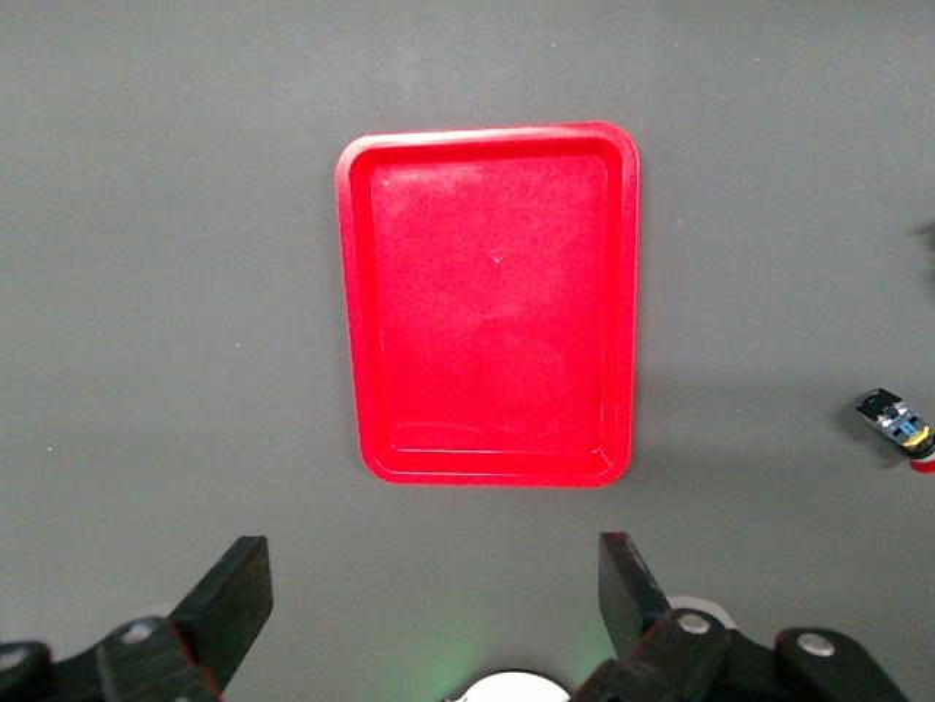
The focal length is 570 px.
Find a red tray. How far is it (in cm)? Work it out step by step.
Position in the image: (488, 240)
Endpoints: (487, 129), (487, 483)
Size in pixels = 483 − 129 = 354 px
True size ≈ 33.2 cm
Depth = focal length × true size ÷ size in pixels = 570 × 33.2 ÷ 354 = 53.5 cm
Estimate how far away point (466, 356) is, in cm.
56.1
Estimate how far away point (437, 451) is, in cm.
59.1
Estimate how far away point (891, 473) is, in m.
0.541
